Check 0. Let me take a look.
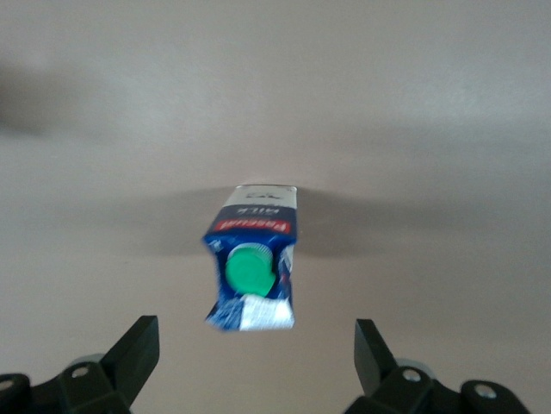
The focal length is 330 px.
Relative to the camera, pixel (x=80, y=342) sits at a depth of 481mm.
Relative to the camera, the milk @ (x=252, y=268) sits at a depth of 225mm.
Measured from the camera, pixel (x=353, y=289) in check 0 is 448mm away.
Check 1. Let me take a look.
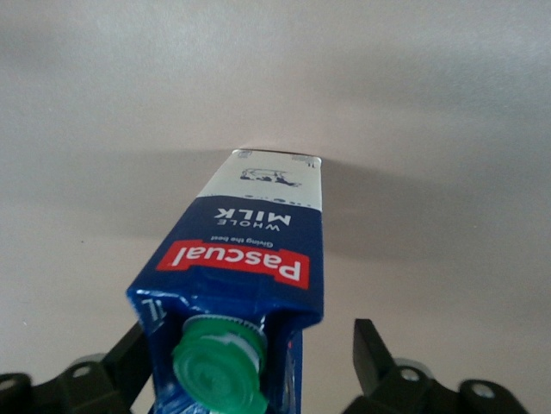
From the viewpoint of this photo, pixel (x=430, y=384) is 101mm away.
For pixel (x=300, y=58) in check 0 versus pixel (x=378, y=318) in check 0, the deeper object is pixel (x=378, y=318) in check 0.
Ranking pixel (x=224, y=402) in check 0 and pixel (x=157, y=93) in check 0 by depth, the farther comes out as pixel (x=224, y=402) in check 0.
